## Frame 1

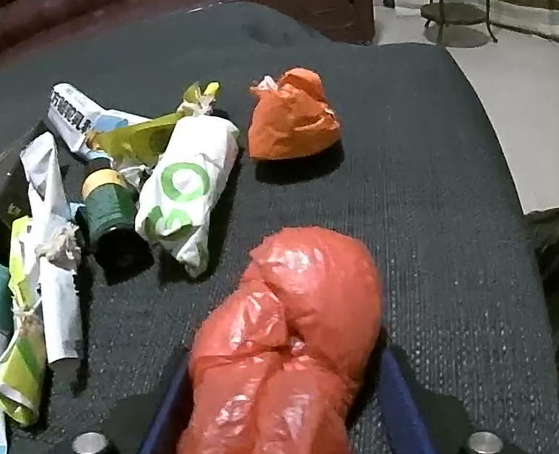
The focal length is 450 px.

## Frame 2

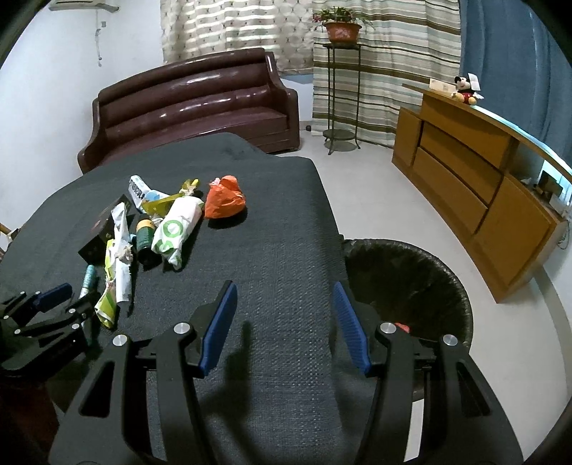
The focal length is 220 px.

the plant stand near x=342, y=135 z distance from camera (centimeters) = 166
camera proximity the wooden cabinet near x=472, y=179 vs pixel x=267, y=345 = pixel x=267, y=345
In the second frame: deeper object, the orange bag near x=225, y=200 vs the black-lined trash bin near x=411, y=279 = black-lined trash bin
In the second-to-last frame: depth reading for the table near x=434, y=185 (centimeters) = 18
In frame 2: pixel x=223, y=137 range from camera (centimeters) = 49
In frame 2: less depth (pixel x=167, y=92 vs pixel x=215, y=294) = pixel x=215, y=294
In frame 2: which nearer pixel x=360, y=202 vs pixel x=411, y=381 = pixel x=411, y=381
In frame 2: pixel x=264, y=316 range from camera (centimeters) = 14
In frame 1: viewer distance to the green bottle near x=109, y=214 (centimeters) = 17
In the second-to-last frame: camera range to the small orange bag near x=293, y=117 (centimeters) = 19
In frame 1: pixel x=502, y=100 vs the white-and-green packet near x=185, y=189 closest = white-and-green packet near x=185, y=189
